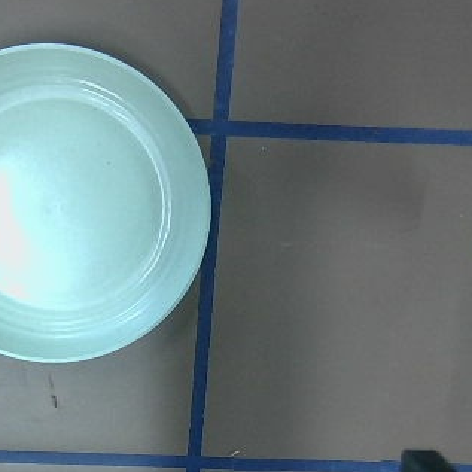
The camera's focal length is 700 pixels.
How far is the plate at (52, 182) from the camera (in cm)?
42.9
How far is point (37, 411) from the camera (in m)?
0.493
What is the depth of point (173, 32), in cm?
42.7
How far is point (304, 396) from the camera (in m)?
0.493
